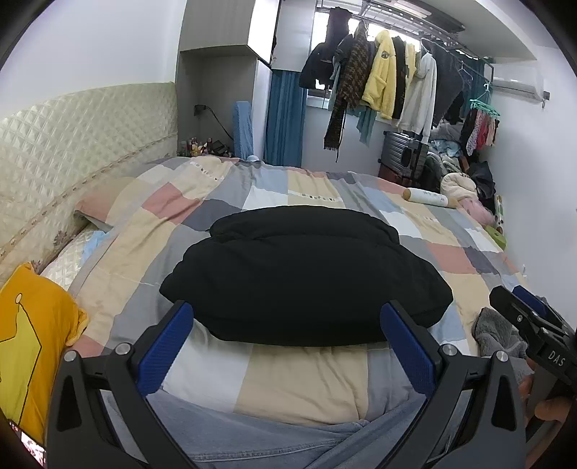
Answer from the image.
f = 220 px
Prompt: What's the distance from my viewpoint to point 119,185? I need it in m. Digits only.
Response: 0.630

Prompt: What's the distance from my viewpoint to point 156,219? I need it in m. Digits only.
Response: 0.600

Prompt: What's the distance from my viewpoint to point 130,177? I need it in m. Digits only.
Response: 0.690

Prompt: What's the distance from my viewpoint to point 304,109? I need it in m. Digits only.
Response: 2.016

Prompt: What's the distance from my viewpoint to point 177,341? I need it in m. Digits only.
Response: 0.088

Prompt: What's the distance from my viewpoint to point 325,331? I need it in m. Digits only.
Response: 0.318

